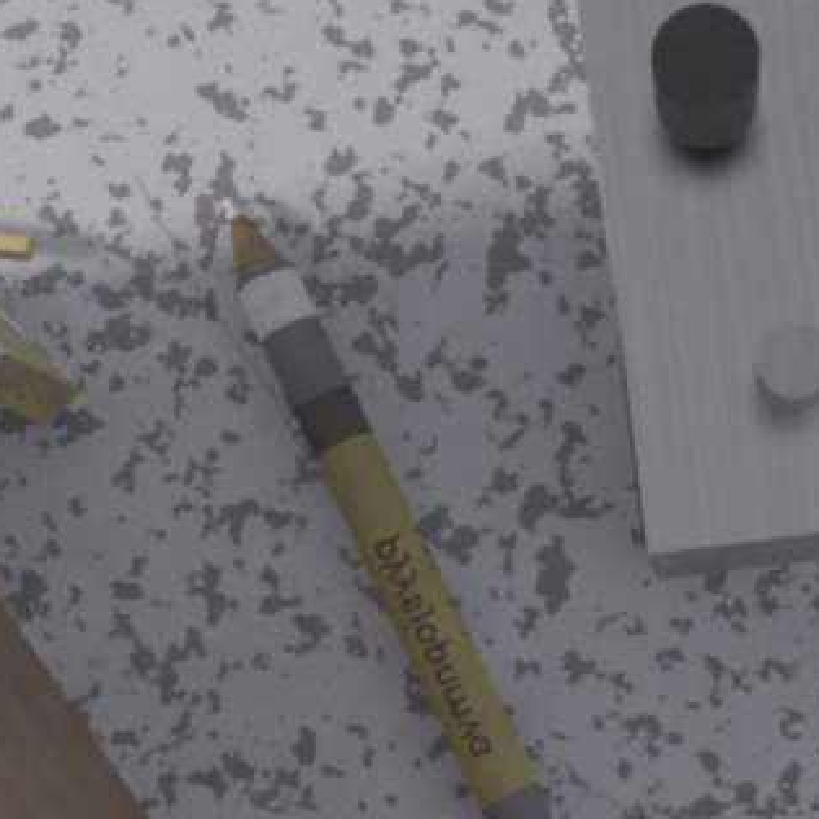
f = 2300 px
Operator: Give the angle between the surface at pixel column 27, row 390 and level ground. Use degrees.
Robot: 90 deg
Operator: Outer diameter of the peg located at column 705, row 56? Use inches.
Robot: 0.5 inches
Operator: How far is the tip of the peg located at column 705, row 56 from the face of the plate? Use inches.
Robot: 0.7 inches
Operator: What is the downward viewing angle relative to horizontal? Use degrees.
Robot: 79 deg
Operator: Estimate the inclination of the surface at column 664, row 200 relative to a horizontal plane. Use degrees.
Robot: 0 deg
